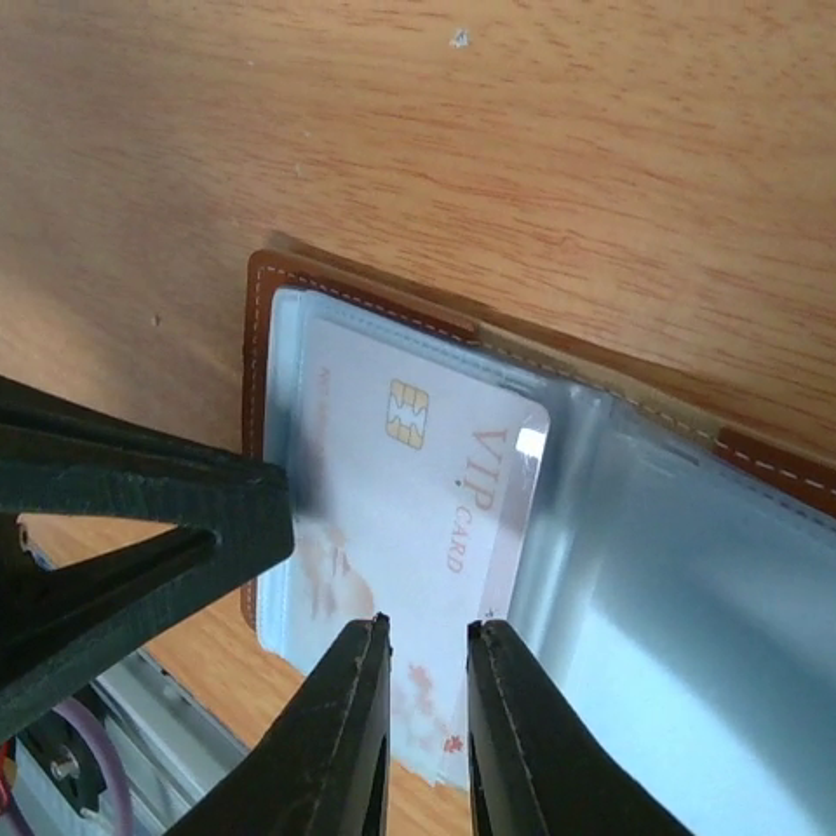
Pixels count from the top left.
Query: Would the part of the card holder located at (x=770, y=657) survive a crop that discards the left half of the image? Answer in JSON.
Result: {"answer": "yes"}
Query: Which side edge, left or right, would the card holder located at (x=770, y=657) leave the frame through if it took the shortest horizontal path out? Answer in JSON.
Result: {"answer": "right"}
